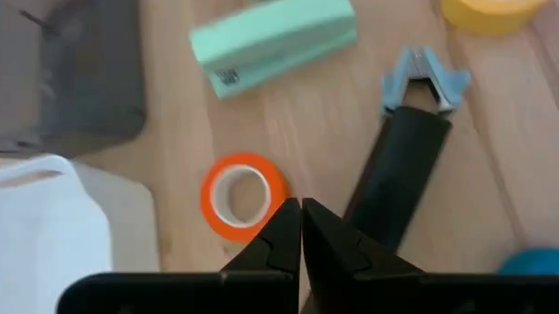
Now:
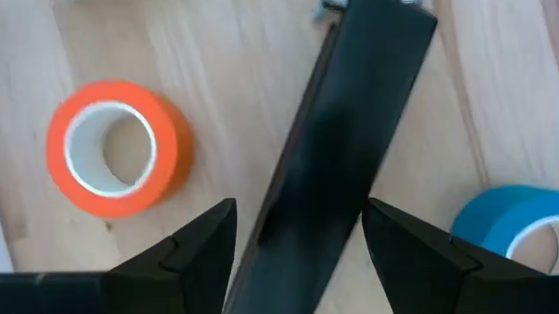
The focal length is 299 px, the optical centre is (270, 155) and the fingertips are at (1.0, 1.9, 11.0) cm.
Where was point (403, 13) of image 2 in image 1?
[428, 119]
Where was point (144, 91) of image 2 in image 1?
[264, 160]
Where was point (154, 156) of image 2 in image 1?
[268, 201]
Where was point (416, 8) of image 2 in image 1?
[437, 117]
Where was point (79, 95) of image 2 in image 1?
[222, 160]
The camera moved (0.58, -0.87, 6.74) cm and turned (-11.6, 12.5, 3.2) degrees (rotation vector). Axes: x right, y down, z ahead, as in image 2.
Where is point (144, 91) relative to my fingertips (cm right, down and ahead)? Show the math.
In image 1: (264, 160)
Lens distortion: small
With the camera's turn undone = (264, 160) rotated by (11.6, -12.5, -3.2) degrees = (195, 100)
Parallax in x = 195 - 144 = 51 px
Pixels from centre = 195 - 270 = -75 px
Depth = (focal length * move right - pixels from centre * move ahead) / parallax = (299 * 0.58 - (-75) * 6.74) / 51 = (173.42 - (-505.5)) / 51 = 678.92 / 51 = 13.3 cm
Right of the camera = (x - centre x) * depth / focal length = (144 - 270) * 13.3 / 299 = -5.6 cm
Down from the camera = (y - centre y) * depth / focal length = (91 - 155) * 13.3 / 299 = -2.8 cm
From the fingertips = (right, down, depth) - fingertips = (-5.6, -2.8, 13.3) - (1.0, 1.9, 11.0) = (-6.6, -4.7, 2.3) cm
Between the fingers? no
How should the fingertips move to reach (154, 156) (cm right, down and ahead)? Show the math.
In image 1: (268, 201)
Lens distortion: small
With the camera's turn undone = (268, 201) rotated by (11.6, -12.5, -3.2) degrees = (203, 142)
Parallax in x = 203 - 154 = 49 px
Pixels from centre = 203 - 270 = -67 px
Depth = (focal length * move right - pixels from centre * move ahead) / parallax = (299 * 0.58 - (-67) * 6.74) / 49 = (173.42 - (-451.58)) / 49 = 625 / 49 = 12.8 cm
Right of the camera = (x - centre x) * depth / focal length = (154 - 270) * 12.8 / 299 = -5.0 cm
Down from the camera = (y - centre y) * depth / focal length = (156 - 155) * 12.8 / 299 = 0.0 cm
From the fingertips = (right, down, depth) - fingertips = (-5.0, 0.0, 12.8) - (1.0, 1.9, 11.0) = (-6.0, -1.9, 1.8) cm
Between the fingers? no
